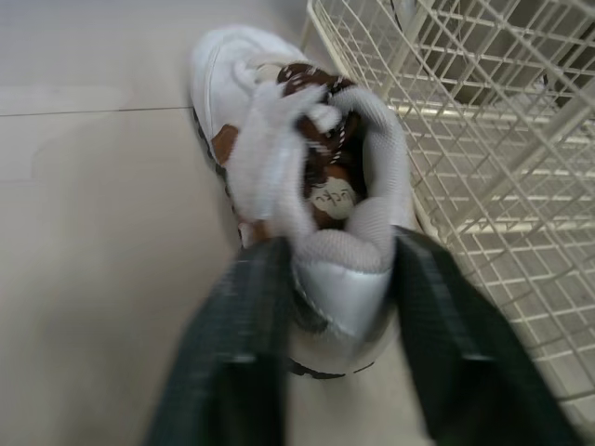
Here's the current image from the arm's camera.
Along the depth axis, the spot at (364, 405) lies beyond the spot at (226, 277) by 3.5 cm.
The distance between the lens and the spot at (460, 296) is 6.7 cm.
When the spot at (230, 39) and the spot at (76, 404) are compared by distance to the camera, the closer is the spot at (76, 404).
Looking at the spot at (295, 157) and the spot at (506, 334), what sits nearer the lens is the spot at (506, 334).
